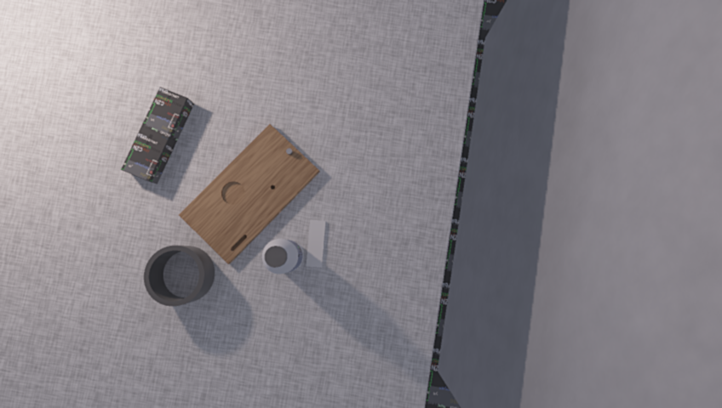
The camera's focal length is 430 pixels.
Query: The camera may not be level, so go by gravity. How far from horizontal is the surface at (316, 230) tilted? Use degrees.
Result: 0
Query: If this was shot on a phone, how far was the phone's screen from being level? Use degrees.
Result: 6
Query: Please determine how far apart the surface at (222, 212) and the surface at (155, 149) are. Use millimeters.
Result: 147
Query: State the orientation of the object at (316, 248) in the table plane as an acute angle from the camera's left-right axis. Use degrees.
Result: 86
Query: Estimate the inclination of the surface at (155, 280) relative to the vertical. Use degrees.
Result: 0
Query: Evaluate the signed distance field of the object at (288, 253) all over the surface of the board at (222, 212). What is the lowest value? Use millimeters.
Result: 33
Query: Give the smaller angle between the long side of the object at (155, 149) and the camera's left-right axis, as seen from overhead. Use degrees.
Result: 68
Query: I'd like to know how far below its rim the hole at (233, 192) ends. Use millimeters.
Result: 5
